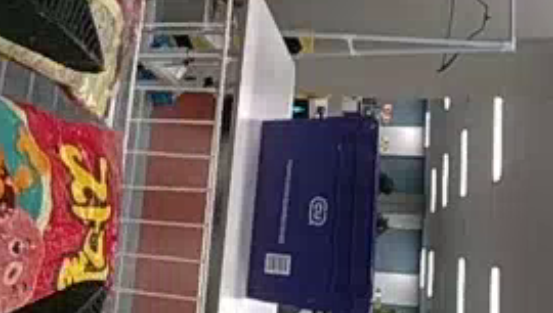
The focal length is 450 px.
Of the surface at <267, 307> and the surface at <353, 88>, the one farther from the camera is the surface at <353, 88>.
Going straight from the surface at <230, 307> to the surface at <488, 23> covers 1.65 meters.
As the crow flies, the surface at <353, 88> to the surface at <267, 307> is 1.46 meters.
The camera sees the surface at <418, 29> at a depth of 2.02 meters.
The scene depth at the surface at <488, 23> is 1.94 meters.
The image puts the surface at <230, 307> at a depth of 1.06 meters.
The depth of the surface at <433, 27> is 2.00 meters.
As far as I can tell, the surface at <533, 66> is 2.08 meters from the camera.
